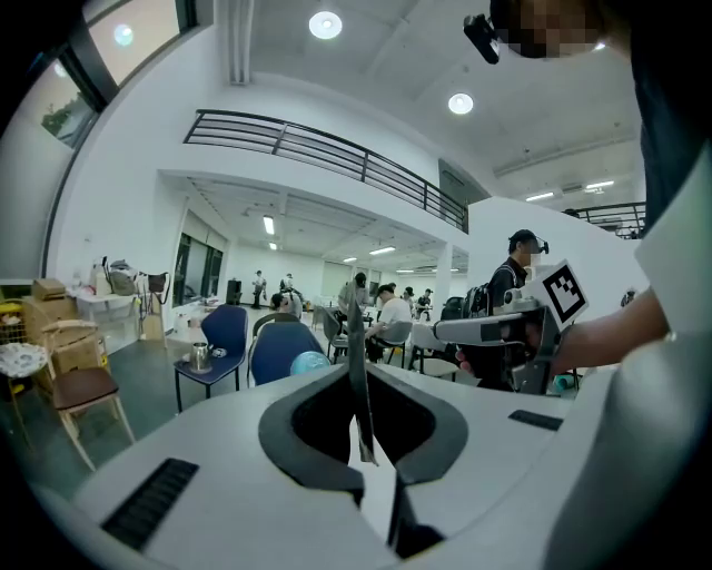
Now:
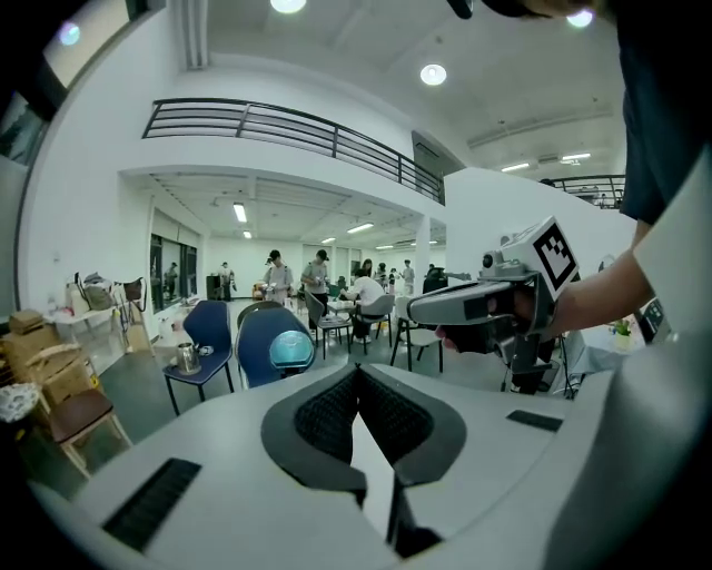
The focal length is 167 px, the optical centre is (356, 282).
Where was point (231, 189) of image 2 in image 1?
[263, 202]
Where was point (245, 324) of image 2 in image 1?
[261, 333]
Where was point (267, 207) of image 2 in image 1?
[295, 223]
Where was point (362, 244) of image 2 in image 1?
[382, 266]
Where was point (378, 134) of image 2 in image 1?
[406, 160]
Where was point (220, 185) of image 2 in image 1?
[253, 197]
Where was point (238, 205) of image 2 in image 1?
[268, 218]
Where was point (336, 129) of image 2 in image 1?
[366, 154]
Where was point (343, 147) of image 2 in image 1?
[372, 172]
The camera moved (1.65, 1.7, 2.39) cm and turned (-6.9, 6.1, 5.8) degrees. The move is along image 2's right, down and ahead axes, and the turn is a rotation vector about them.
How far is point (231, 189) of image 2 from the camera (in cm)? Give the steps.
In image 1: (263, 202)
Lens distortion: too large to triangulate
Depth by eye ≈ 274.4 cm
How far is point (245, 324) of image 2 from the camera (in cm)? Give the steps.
In image 1: (261, 333)
Lens distortion: too large to triangulate
Depth by eye ≈ 84.9 cm
